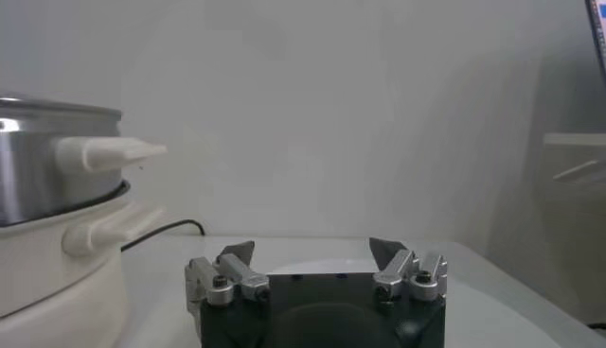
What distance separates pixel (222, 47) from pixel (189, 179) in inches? 10 in.
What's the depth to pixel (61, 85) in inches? 22 in.
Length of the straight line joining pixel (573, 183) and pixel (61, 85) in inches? 35 in.
